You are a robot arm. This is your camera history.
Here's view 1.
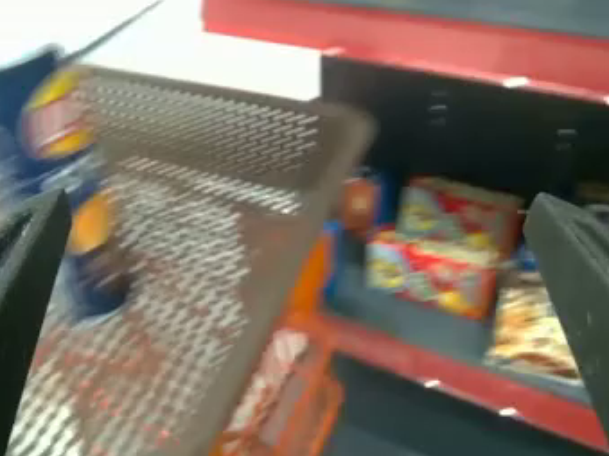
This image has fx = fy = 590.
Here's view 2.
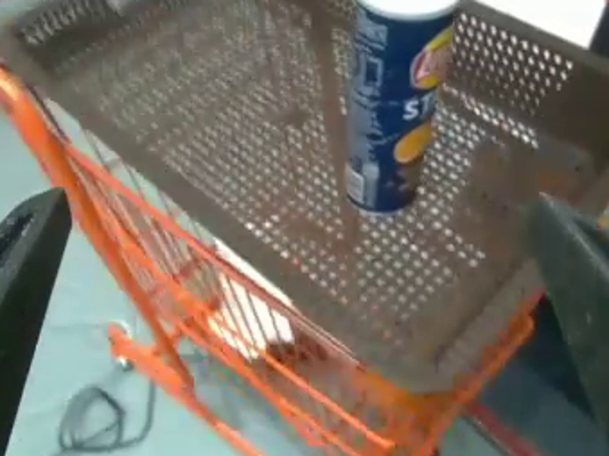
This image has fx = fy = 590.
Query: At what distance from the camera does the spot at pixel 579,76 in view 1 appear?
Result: Around 466 millimetres.
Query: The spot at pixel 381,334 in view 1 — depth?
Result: Around 729 millimetres.
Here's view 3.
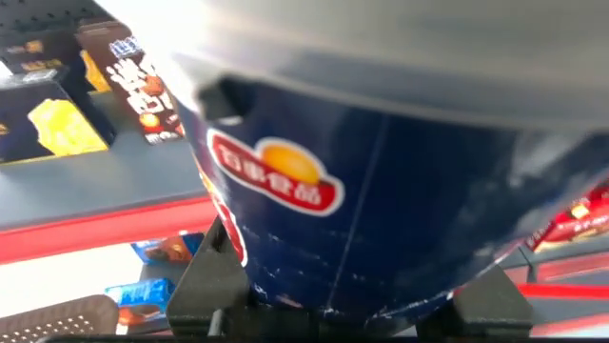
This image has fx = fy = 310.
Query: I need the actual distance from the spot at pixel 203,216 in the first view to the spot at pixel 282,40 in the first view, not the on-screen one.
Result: Around 175 millimetres.
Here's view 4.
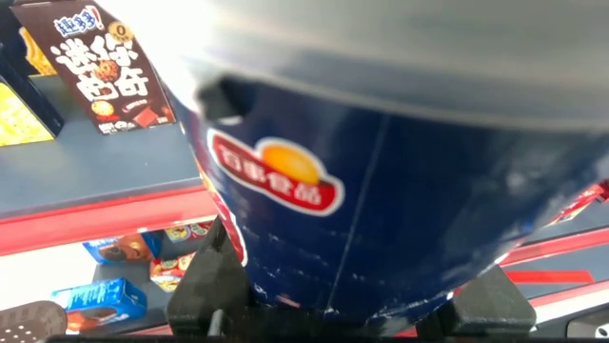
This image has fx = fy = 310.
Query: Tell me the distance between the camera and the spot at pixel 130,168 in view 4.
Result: Around 363 millimetres.
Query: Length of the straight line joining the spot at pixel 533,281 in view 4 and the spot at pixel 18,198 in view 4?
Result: Around 1255 millimetres.
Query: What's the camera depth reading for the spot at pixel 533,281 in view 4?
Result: Around 974 millimetres.
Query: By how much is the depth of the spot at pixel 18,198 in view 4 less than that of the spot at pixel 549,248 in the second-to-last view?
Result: 305 millimetres.
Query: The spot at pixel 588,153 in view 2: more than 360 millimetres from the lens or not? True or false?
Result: True.
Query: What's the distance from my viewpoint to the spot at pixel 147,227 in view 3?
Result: Around 375 millimetres.
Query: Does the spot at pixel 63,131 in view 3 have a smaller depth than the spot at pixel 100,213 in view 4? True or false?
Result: False.
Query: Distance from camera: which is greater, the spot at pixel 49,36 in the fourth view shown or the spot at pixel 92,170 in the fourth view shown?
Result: The spot at pixel 92,170 in the fourth view shown.
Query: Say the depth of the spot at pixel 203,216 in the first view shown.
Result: Around 500 millimetres.
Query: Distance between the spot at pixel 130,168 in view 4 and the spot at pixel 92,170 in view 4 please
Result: Around 43 millimetres.
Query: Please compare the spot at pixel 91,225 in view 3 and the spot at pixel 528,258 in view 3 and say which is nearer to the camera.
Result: The spot at pixel 91,225 in view 3.
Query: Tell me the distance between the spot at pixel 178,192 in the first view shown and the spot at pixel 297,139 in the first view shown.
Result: Around 116 millimetres.
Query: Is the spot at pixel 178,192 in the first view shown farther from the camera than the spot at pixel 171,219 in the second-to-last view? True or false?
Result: True.
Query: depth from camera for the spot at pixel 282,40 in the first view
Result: Around 533 millimetres.
